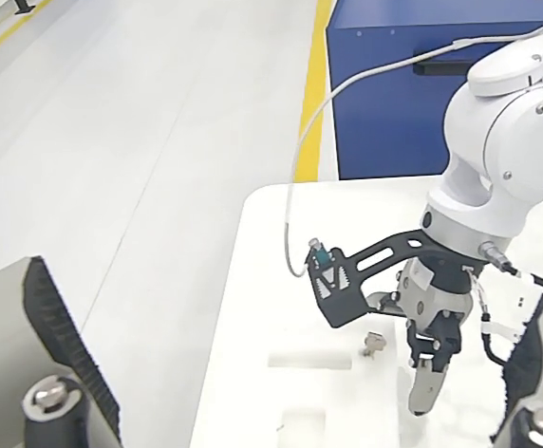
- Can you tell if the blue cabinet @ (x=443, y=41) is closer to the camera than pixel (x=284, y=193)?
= Yes.
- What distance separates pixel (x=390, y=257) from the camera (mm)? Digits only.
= 353
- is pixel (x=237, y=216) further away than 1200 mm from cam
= Yes.
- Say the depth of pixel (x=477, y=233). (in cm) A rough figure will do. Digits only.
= 33
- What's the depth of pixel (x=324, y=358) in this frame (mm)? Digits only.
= 508
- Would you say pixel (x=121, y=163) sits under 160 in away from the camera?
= Yes.
